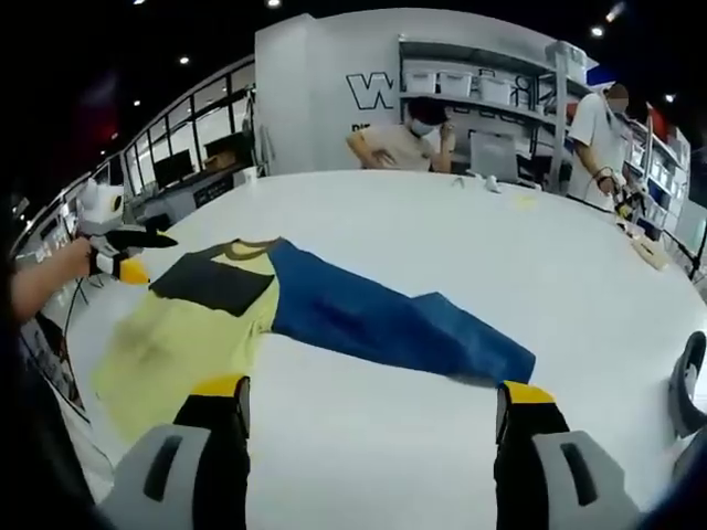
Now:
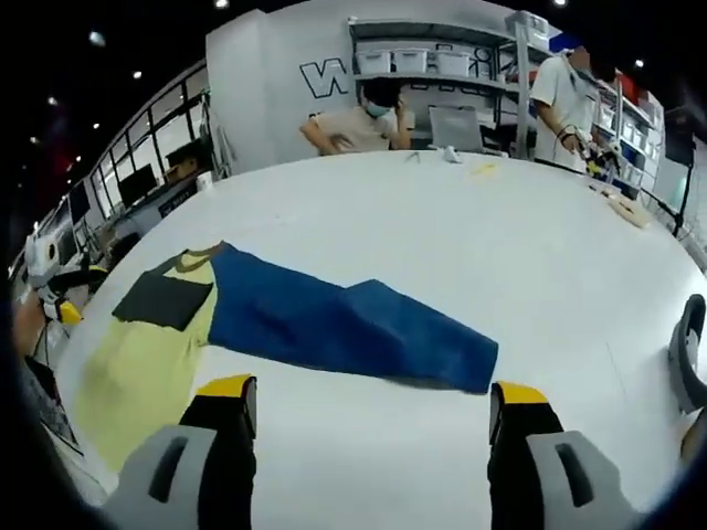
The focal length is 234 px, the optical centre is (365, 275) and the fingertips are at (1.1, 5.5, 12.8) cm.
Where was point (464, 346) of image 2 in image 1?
[509, 354]
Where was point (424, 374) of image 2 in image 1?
[479, 374]
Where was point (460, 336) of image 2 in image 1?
[505, 346]
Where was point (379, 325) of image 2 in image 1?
[444, 331]
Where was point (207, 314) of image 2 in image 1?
[269, 303]
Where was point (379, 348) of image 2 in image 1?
[442, 350]
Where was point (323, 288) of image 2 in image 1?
[389, 295]
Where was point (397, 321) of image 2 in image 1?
[457, 330]
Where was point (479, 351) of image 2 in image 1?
[521, 360]
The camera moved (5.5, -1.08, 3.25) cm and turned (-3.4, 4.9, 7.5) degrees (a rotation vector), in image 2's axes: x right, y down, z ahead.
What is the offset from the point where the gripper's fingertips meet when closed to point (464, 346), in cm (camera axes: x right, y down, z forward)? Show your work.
In image 1: (509, 354)
Lens distortion: too large to triangulate
Depth by eye: about 18.4 cm
Right of the camera: about 8.6 cm
Down from the camera: about 6.1 cm
From the fingertips = (right, down, depth) - fingertips = (8.6, 6.1, 18.4) - (1.1, 5.5, 12.8) = (7.5, 0.6, 5.6) cm
Would closing now pinch that exact spot? no
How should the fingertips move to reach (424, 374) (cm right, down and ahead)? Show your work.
In image 1: (479, 374)
Lens distortion: too large to triangulate
Depth by eye: about 17.3 cm
Right of the camera: about 4.8 cm
Down from the camera: about 8.0 cm
From the fingertips = (right, down, depth) - fingertips = (4.8, 8.0, 17.3) - (1.1, 5.5, 12.8) = (3.7, 2.5, 4.5) cm
Would closing now pinch that exact spot? no
